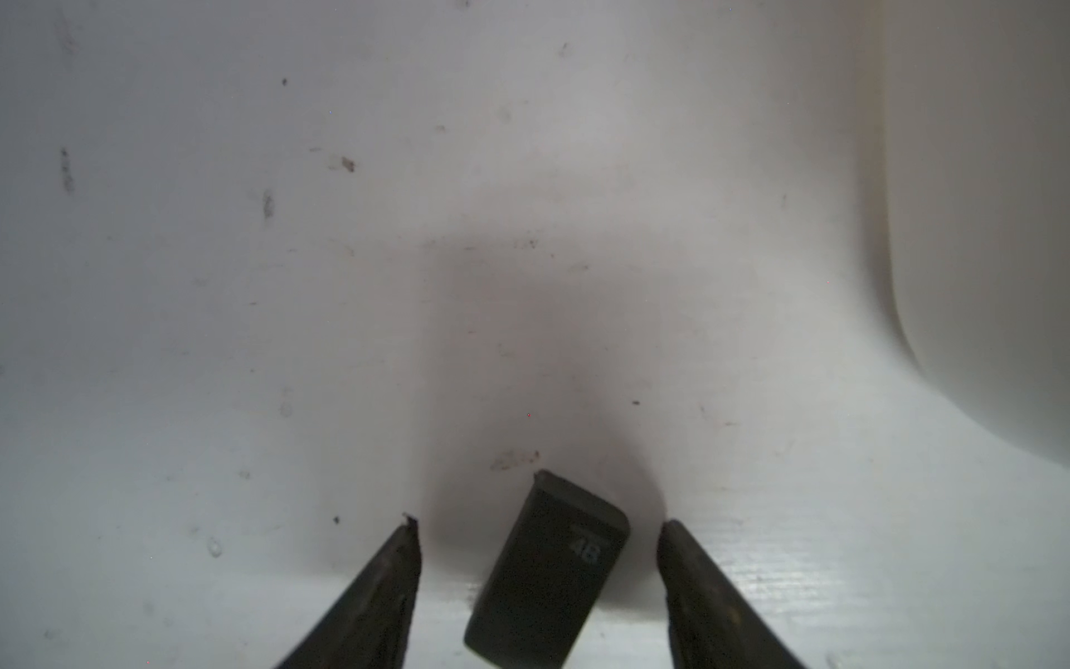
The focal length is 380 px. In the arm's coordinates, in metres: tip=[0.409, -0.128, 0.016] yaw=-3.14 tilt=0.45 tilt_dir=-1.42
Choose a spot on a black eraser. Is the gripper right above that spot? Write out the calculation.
Black eraser: pixel (544, 578)
Going straight down, the gripper lands at: (533, 539)
Offset right in the image ≈ 0.003 m
Offset up in the image ≈ -0.007 m
Image right, in the arm's axes = (cos(yaw), sin(yaw)) = (cos(-3.14), sin(-3.14)) = (-1.000, -0.002)
Image up, in the arm's axes = (-sin(yaw), cos(yaw)) = (0.002, -1.000)
Move = offset right · image right + offset up · image up = 0.003 · (-1.000, -0.002) + (-0.007) · (0.002, -1.000) = (-0.003, 0.007) m
Goal = tip + move = (0.409, -0.128) + (-0.003, 0.007) = (0.406, -0.121) m
Length of the move = √((-0.003)² + 0.007²) = 0.008 m
Lined up (within 0.02 m)? 0.008 < 0.02, so yes
